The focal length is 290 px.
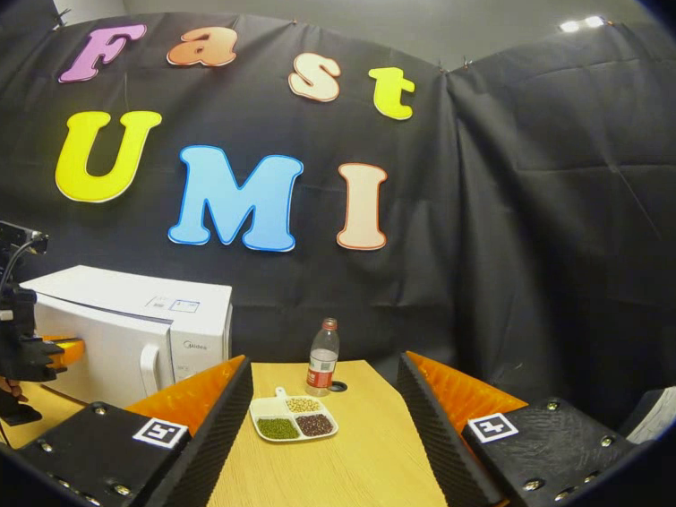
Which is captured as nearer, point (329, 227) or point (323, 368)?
point (323, 368)

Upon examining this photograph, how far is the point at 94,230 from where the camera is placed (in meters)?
0.56

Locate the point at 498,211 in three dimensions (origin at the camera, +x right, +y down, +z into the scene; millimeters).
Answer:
(501, -140, 790)

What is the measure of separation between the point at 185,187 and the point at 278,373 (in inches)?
23.32

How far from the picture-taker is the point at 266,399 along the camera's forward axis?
0.50 m

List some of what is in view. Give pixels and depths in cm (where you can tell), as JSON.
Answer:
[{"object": "wooden worktop", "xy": [318, 494]}, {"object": "plastic bottle", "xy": [322, 356], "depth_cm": 57.4}, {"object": "white divided dish", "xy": [293, 420], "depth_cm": 44.4}]

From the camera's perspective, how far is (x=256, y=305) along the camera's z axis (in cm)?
74.7

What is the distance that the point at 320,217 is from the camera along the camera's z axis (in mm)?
813

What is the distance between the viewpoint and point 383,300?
0.88 m

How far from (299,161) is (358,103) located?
34.5cm

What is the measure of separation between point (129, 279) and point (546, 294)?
1045 mm

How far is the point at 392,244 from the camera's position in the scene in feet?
2.92

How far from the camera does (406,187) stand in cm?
91.0

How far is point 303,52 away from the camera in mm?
783

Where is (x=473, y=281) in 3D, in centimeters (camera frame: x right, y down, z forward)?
(41.7, 10.2, 81.7)

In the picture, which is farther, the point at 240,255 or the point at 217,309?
the point at 240,255

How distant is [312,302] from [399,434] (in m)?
0.47

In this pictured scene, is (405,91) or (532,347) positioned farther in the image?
(405,91)
